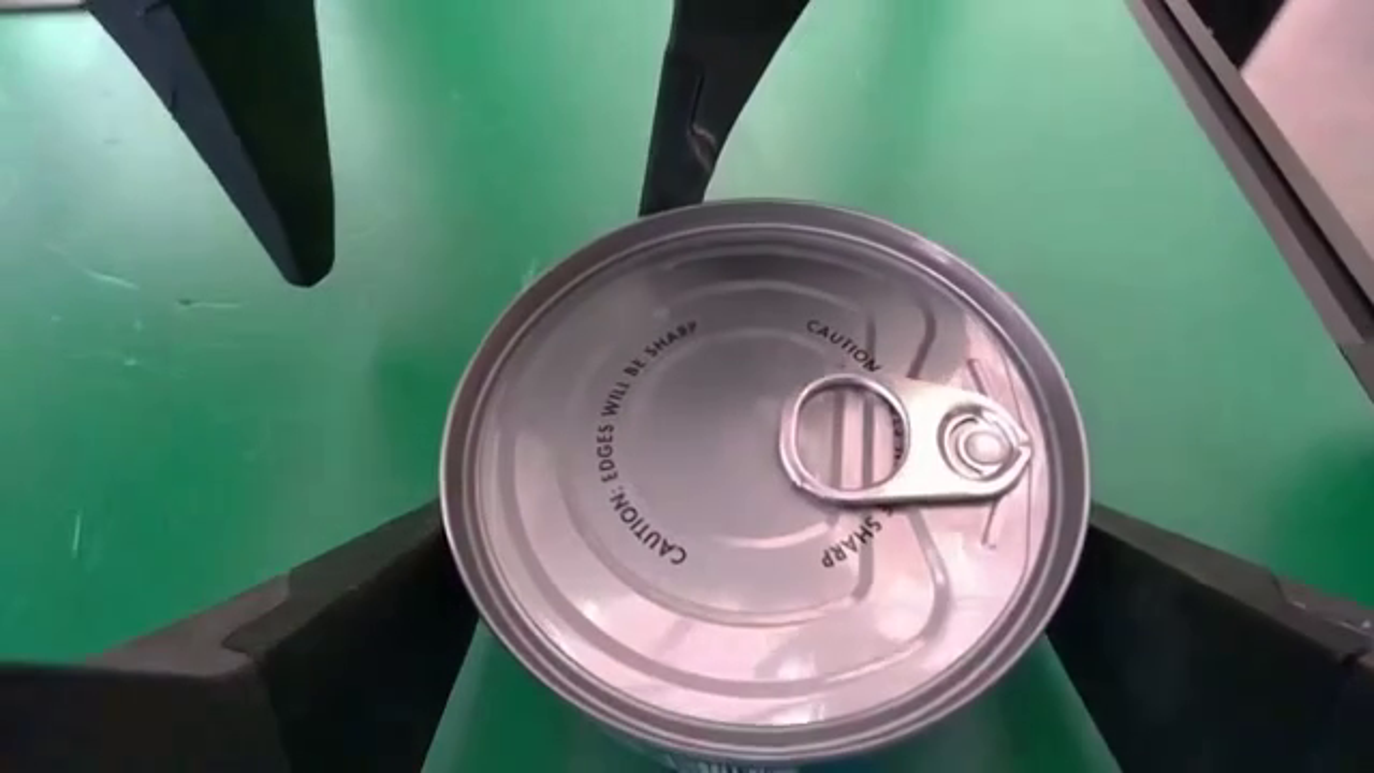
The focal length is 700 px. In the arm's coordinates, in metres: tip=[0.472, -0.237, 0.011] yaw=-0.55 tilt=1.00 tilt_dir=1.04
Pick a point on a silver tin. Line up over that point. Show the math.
Silver tin: at (765, 623)
Spot straight below the gripper: (756, 514)
Offset right in the picture ~ -0.002 m
Offset up in the picture ~ -0.028 m
Picture right, in the arm's axes = (cos(yaw), sin(yaw)) = (cos(-0.55), sin(-0.55)) = (0.853, -0.523)
Picture up, in the arm's axes = (-sin(yaw), cos(yaw)) = (0.523, 0.853)
Move = offset right * picture right + offset up * picture up = -0.002 * (0.853, -0.523) + (-0.028) * (0.523, 0.853) = (-0.016, -0.023) m
New position = tip + move = (0.472, -0.237) + (-0.016, -0.023) = (0.456, -0.260) m
Length of the move = sqrt((-0.016)**2 + (-0.023)**2) = 0.028 m
Lined up already (within 0.02 m)? 0.028 >= 0.02, so no
